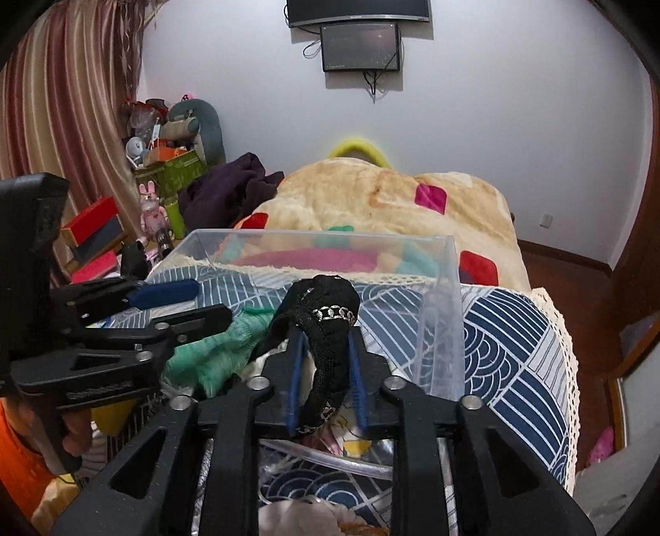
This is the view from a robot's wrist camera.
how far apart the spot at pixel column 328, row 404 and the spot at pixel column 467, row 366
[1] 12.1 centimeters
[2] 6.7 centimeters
[1] 12.1 centimeters
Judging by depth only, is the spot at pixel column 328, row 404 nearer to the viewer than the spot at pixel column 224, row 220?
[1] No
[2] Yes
[2] Yes
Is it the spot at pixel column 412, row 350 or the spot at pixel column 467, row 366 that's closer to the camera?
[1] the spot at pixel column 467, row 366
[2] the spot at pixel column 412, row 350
[1] the spot at pixel column 467, row 366
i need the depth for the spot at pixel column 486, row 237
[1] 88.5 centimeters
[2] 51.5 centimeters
[2] 51.5 centimeters
